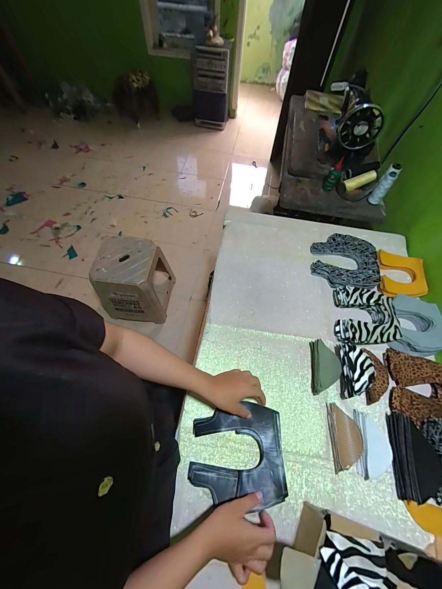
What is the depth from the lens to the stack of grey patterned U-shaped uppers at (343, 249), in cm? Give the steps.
Edges: (310, 266), (379, 266)
Real size across the view ≈ 21.0 cm
Size in pixels = 379 - 310 = 69 px
Focal length ≈ 230 px
Depth = focal length * real size / size in pixels = 230 * 21.0 / 69 = 70.0 cm
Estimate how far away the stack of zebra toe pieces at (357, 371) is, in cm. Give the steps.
Edges: (348, 344), (348, 399)
Real size across the view ≈ 12.9 cm
Size in pixels = 399 - 344 = 55 px
Depth = focal length * real size / size in pixels = 230 * 12.9 / 55 = 53.9 cm
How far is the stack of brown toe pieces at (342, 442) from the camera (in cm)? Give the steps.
Edges: (333, 402), (343, 471)
Real size across the view ≈ 14.8 cm
Size in pixels = sqrt((343 - 333)^2 + (471 - 402)^2) = 70 px
Depth = focal length * real size / size in pixels = 230 * 14.8 / 70 = 48.6 cm
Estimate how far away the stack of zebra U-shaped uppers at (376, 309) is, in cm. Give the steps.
Edges: (333, 328), (400, 328)
Real size across the view ≈ 17.9 cm
Size in pixels = 400 - 333 = 67 px
Depth = focal length * real size / size in pixels = 230 * 17.9 / 67 = 61.4 cm
